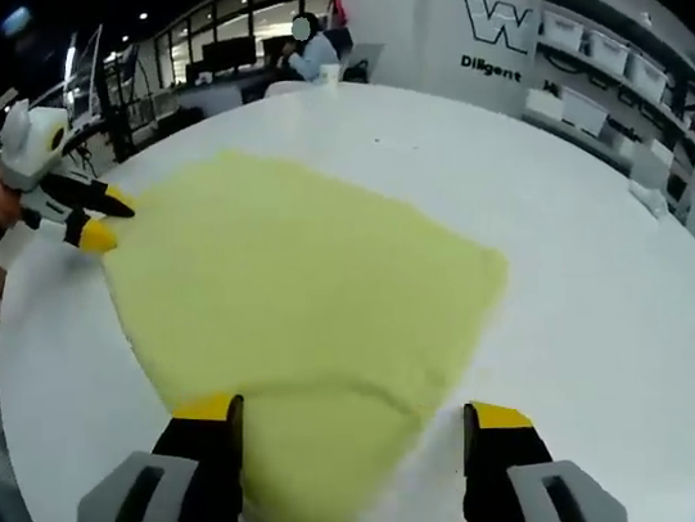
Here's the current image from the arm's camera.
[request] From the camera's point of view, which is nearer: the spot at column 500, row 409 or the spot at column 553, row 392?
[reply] The spot at column 500, row 409 is closer.
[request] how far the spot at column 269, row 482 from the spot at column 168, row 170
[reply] roughly 40.9 cm
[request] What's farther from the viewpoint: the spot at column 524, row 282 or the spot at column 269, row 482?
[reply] The spot at column 524, row 282 is deeper.
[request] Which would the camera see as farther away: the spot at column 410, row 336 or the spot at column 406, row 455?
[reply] The spot at column 410, row 336.
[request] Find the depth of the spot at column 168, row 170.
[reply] 32.7 cm or so.
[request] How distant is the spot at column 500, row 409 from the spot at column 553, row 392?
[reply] About 6.3 cm apart.
